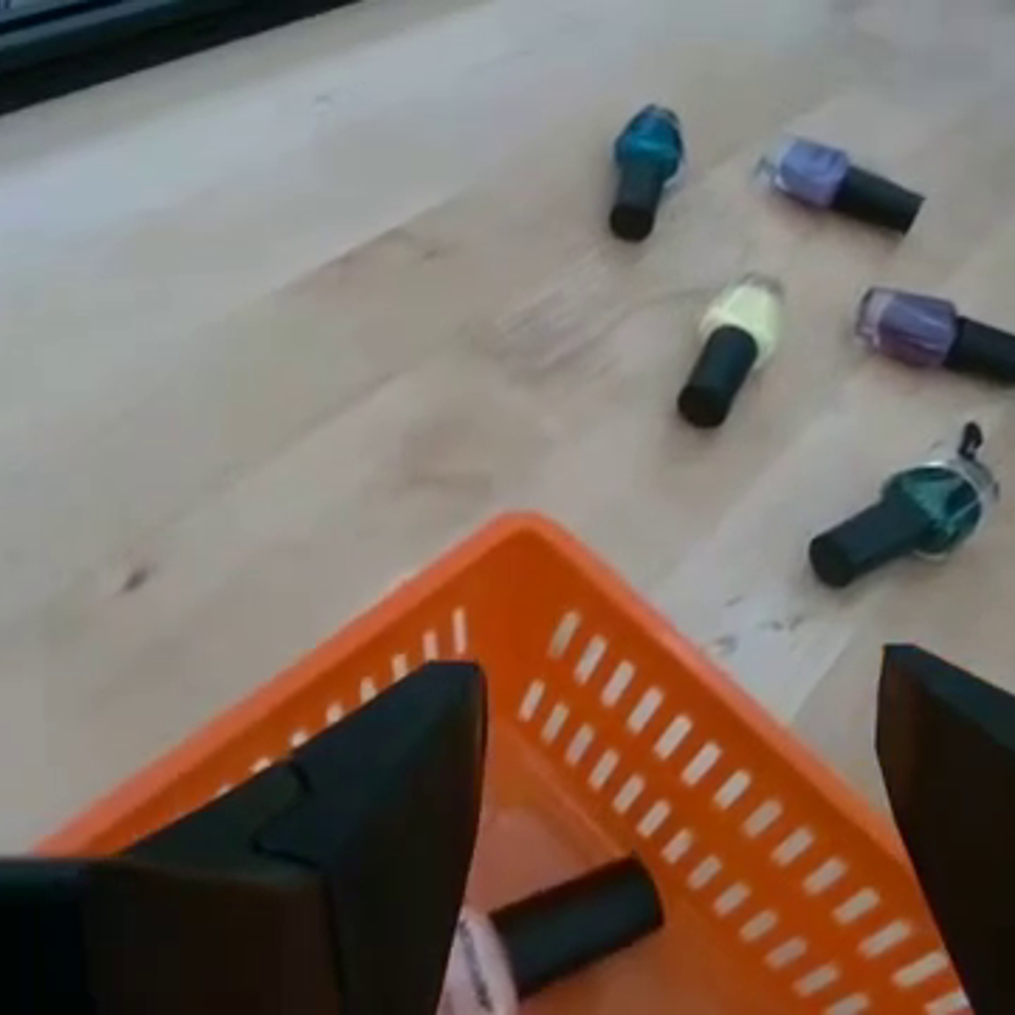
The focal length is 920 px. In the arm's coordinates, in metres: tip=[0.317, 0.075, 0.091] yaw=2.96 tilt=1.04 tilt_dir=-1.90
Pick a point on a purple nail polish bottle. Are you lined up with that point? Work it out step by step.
Purple nail polish bottle: at (807, 170)
Going straight down, the gripper lands at: (539, 887)
Gap right in the image ≈ 0.089 m
Gap up in the image ≈ 0.261 m
Image right, in the arm's axes = (cos(yaw), sin(yaw)) = (cos(2.96), sin(2.96)) = (-0.984, 0.181)
Image up, in the arm's axes = (-sin(yaw), cos(yaw)) = (-0.181, -0.984)
Move = gap right · image right + gap up · image up = 0.089 · (-0.984, 0.181) + 0.261 · (-0.181, -0.984) = (-0.135, -0.241) m
Goal = tip + move = (0.317, 0.075) + (-0.135, -0.241) = (0.182, -0.166) m
Distance to move = √((-0.135)² + (-0.241)²) = 0.276 m
Lined up (within 0.02 m)? 0.276 ≥ 0.02, so no
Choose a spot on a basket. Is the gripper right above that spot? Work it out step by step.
Basket: at (647, 765)
Going straight down, the gripper lands at: (539, 887)
Gap right in the image ≈ 0.017 m
Gap up in the image ≈ 0.019 m
Image right, in the arm's axes = (cos(yaw), sin(yaw)) = (cos(2.96), sin(2.96)) = (-0.984, 0.181)
Image up, in the arm's axes = (-sin(yaw), cos(yaw)) = (-0.181, -0.984)
Move = gap right · image right + gap up · image up = 0.017 · (-0.984, 0.181) + 0.019 · (-0.181, -0.984) = (-0.020, -0.016) m
Goal = tip + move = (0.317, 0.075) + (-0.020, -0.016) = (0.297, 0.059) m
Distance to move = √((-0.020)² + (-0.016)²) = 0.026 m
Lined up (within 0.02 m)? 0.026 ≥ 0.02, so no
